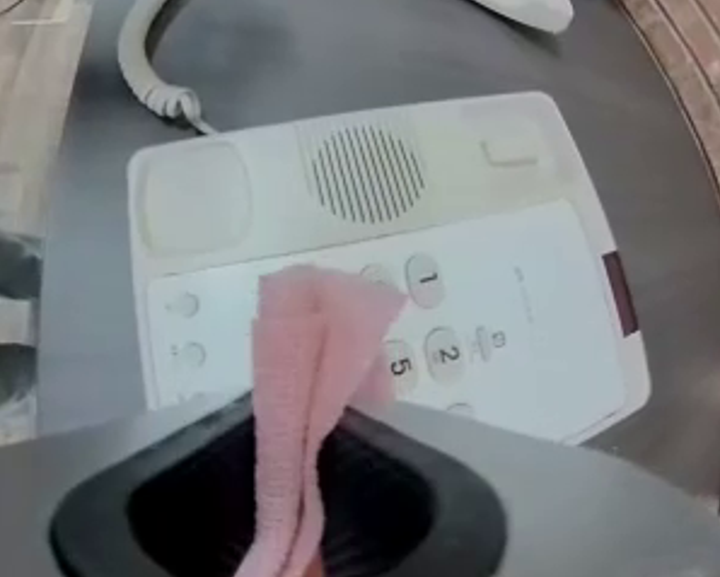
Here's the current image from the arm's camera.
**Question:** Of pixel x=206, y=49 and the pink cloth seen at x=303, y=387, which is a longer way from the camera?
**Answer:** Probably pixel x=206, y=49.

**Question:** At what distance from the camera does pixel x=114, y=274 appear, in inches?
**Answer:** Looks like 5.3 in.

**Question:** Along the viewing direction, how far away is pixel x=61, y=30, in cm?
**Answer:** That's 71.6 cm.

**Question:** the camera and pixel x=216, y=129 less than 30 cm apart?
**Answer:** Yes

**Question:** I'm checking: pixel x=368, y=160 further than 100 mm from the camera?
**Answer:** Yes

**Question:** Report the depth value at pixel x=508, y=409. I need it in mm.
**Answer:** The camera is 144 mm from pixel x=508, y=409.

